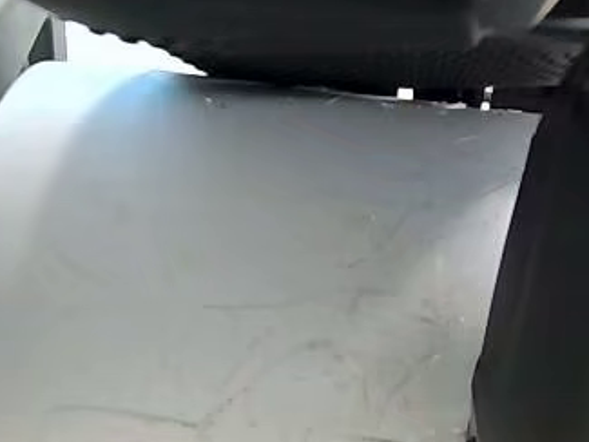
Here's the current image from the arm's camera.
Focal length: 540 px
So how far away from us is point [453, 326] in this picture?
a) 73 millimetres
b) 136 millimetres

a)

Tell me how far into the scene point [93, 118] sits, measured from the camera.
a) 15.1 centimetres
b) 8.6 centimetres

b)

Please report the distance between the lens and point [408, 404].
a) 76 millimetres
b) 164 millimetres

a)

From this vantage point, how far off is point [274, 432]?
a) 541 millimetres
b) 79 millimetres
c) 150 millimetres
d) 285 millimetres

b)

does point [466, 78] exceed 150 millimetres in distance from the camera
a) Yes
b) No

b)

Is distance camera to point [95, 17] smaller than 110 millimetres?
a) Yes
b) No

a)

